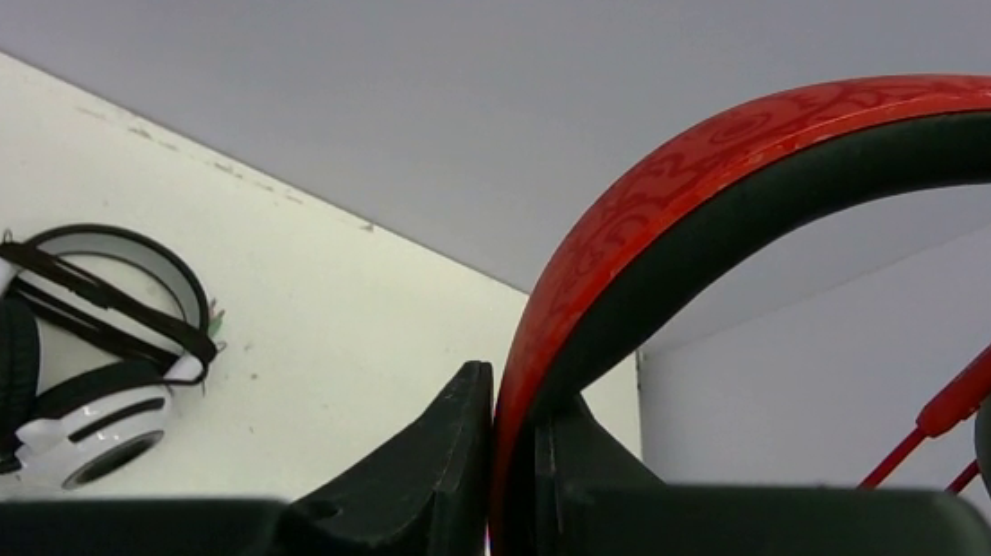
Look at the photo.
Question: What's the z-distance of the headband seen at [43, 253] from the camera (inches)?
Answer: 18.9 inches

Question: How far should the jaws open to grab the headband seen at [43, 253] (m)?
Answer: 0.091 metres

